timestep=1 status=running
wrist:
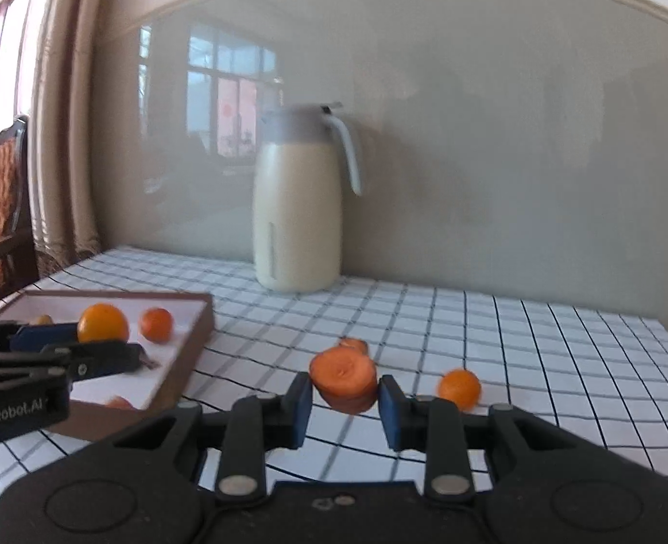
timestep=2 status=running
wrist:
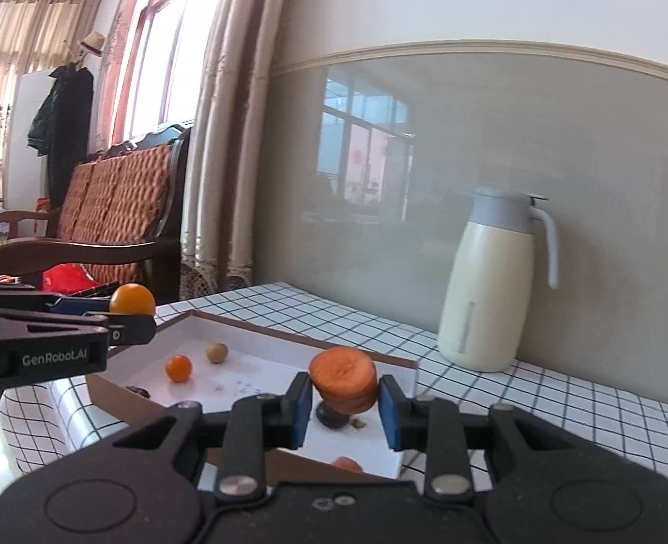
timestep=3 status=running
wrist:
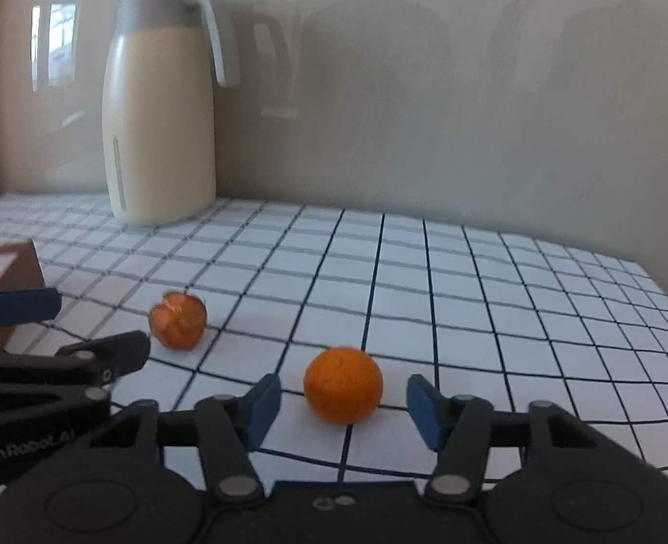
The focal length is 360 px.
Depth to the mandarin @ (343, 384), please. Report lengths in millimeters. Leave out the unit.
160
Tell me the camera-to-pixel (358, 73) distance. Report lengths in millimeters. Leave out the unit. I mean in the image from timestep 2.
712
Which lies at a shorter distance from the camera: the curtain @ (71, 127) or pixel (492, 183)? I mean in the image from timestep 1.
pixel (492, 183)
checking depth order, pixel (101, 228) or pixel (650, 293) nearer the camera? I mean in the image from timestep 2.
pixel (650, 293)
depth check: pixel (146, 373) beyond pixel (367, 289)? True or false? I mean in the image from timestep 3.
false
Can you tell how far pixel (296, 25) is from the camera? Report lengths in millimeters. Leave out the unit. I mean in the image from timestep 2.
818
